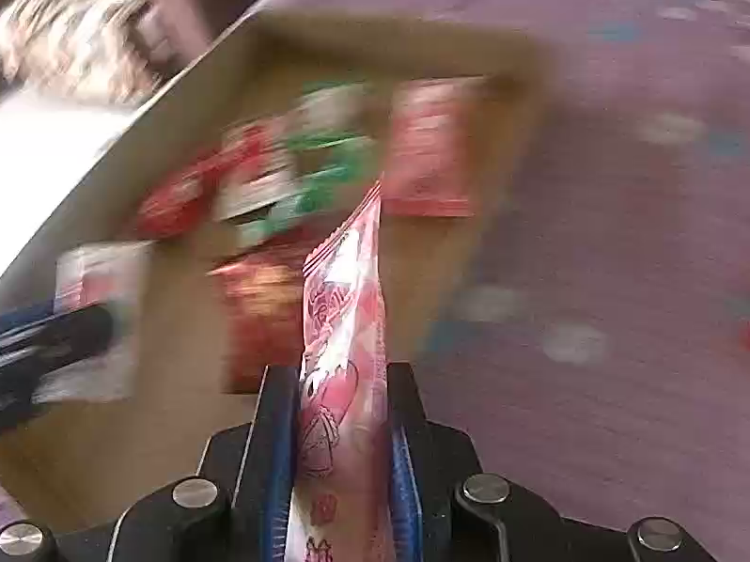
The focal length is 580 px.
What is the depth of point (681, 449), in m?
0.16
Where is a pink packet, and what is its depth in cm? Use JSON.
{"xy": [335, 532], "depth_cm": 9.6}
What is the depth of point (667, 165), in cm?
23.6
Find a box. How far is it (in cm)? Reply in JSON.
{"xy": [80, 464], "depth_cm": 22.8}
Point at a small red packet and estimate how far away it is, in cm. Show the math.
Position in the image: (424, 180)
Opposite edges: (389, 144), (466, 148)
Size in pixels = sqrt((466 - 389)^2 + (148 - 144)^2) = 77 px
True size: about 3.6 cm
Depth = focal length * true size / size in pixels = 580 * 3.6 / 77 = 27.1 cm
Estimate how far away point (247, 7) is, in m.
1.43
